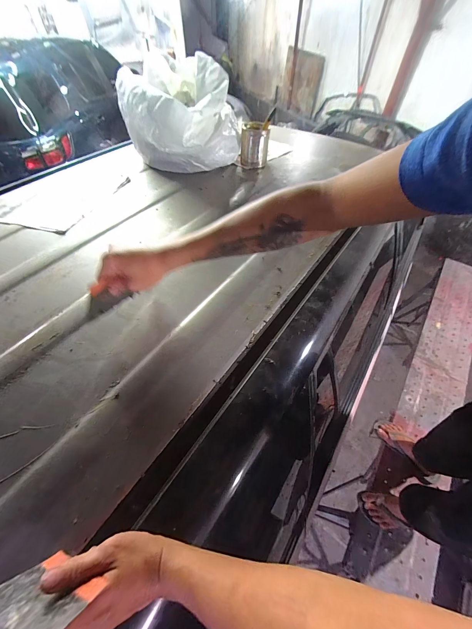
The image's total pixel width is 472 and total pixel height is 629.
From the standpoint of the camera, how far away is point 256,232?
34.0 cm

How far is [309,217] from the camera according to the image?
321mm

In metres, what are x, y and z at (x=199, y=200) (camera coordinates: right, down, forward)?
(-0.111, -0.346, 0.742)

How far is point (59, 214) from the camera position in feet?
2.179

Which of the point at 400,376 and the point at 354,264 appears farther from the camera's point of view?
the point at 400,376

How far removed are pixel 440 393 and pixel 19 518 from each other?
4.995 ft

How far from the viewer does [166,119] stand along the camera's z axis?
2.135 ft

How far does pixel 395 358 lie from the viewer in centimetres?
216.6

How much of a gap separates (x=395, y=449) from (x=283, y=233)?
1123 mm

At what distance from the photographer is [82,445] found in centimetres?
34.9

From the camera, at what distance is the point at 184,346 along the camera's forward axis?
1.436 ft

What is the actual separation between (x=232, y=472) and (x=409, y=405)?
1142 mm

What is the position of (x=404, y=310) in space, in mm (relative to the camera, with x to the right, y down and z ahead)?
(1427, -34, 2079)

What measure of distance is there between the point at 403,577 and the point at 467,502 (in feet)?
1.850

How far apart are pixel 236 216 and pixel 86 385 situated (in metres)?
0.355

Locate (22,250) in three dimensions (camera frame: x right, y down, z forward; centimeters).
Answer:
(-50.9, -15.3, 58.2)

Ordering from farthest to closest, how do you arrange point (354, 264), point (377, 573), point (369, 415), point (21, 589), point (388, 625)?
point (369, 415)
point (377, 573)
point (354, 264)
point (21, 589)
point (388, 625)

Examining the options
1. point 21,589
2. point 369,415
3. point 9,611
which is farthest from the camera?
point 369,415

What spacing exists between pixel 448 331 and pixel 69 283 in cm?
179.8

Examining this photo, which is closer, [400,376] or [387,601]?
[387,601]

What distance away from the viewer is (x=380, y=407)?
6.838ft

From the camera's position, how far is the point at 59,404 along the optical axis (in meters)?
0.378

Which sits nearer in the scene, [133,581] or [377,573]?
[133,581]
